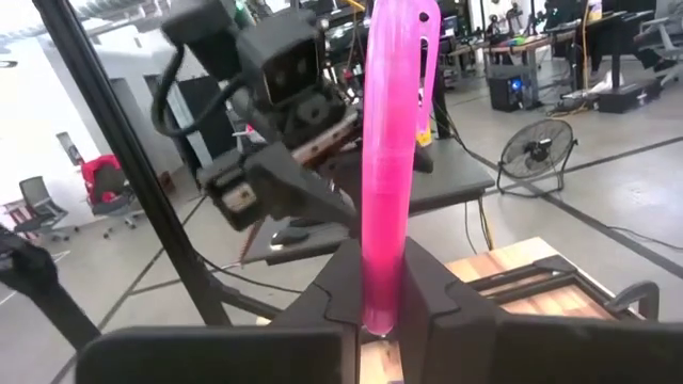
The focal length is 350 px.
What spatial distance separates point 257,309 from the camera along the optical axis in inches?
26.85

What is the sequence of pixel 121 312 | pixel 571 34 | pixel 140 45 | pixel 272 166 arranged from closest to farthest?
pixel 272 166, pixel 121 312, pixel 571 34, pixel 140 45

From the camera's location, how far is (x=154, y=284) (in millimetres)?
3181

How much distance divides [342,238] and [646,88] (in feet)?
15.254

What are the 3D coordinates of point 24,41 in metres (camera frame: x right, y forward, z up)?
(-4.015, 4.376, 1.964)

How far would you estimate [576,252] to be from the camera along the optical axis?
79.89 inches

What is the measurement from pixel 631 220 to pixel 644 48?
3.195m

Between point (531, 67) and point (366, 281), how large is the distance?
18.654ft

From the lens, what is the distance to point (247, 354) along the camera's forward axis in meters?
0.035

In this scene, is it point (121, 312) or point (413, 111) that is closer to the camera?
point (413, 111)

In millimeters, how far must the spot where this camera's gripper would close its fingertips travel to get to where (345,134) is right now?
172

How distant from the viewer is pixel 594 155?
10.137ft

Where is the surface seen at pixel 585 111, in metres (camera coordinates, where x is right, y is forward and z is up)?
(3.012, 4.167, 1.015)

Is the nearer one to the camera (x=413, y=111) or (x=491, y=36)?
(x=413, y=111)

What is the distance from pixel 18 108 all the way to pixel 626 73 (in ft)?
26.266

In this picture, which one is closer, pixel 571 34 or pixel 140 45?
pixel 571 34

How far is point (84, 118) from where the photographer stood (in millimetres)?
4904

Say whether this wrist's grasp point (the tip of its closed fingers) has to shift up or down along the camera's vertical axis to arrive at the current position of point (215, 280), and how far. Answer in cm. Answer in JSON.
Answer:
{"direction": "down", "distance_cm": 14.7}

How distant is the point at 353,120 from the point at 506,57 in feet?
20.191

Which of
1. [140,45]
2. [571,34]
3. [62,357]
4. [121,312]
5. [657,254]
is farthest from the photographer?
[140,45]

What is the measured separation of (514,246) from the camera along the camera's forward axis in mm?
881

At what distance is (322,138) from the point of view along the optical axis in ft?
0.858

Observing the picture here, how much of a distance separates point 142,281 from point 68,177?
2749 millimetres

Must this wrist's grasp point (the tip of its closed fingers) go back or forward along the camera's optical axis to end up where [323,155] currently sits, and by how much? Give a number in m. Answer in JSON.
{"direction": "forward", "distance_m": 0.158}

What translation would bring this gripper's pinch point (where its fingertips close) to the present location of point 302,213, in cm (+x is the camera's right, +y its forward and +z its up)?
(-3.6, 13.4, 0.5)

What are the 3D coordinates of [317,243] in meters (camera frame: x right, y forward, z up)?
(-0.065, 1.066, -0.151)

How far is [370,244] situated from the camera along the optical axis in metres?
0.090
